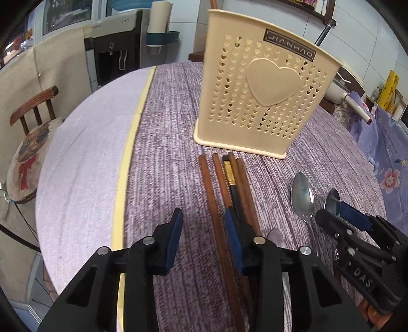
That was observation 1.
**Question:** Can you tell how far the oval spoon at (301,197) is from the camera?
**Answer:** About 5.6 inches.

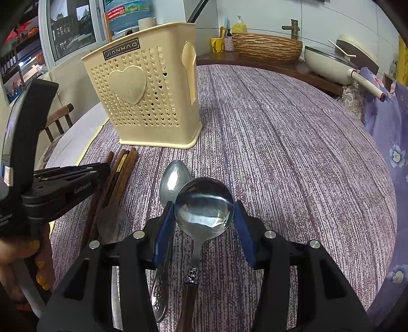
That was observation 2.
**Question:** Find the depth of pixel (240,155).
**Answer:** About 7.5 inches.

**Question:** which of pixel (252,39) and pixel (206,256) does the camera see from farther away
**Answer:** Pixel (252,39).

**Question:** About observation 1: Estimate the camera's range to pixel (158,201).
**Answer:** About 5.4 inches.

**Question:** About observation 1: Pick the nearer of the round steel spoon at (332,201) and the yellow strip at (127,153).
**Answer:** The round steel spoon.

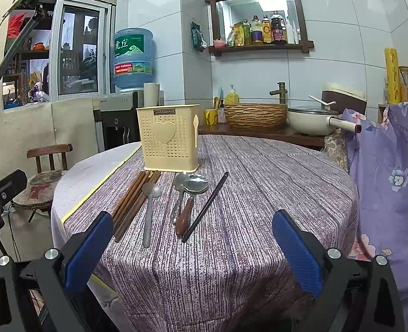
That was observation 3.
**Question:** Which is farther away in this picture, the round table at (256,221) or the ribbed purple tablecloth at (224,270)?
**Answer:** The round table.

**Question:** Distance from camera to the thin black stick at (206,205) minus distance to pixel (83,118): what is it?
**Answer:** About -28.1 inches.

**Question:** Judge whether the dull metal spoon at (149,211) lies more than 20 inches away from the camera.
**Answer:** No.

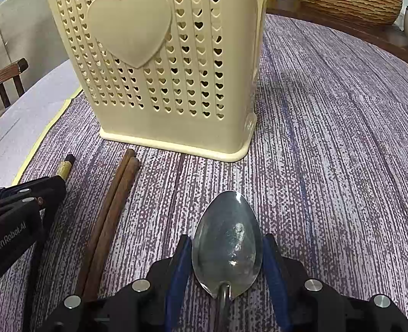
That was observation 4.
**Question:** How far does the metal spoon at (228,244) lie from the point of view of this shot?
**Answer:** About 4.4 inches.

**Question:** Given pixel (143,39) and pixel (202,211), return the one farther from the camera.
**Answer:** Pixel (202,211).

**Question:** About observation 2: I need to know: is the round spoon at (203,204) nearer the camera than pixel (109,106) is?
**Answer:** Yes.

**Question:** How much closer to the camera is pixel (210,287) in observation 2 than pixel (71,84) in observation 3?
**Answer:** 33.6 inches.

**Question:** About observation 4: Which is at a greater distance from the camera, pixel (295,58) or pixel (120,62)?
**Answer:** Pixel (295,58).

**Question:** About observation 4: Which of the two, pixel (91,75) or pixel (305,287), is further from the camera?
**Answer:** Pixel (91,75).

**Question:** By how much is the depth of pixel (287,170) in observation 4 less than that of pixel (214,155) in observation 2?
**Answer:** 1.5 inches.

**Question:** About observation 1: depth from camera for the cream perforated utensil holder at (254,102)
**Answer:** About 5.5 inches.

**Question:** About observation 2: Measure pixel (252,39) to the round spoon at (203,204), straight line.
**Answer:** About 28.4 inches.

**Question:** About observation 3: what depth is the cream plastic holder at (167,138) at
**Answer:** About 17.2 inches.

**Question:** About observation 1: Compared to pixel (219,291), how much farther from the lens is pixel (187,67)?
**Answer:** About 12.2 inches.

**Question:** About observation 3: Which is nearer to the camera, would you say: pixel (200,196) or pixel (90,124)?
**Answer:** Pixel (200,196).

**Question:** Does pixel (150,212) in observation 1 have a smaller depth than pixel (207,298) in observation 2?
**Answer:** No.

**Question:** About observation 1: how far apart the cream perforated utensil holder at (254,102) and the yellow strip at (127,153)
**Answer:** About 5.9 inches.

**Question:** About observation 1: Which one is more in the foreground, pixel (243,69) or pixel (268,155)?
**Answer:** Pixel (243,69).

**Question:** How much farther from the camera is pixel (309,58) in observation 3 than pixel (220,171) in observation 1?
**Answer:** 35.1 inches.

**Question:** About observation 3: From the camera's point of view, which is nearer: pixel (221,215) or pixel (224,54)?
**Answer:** Pixel (221,215).

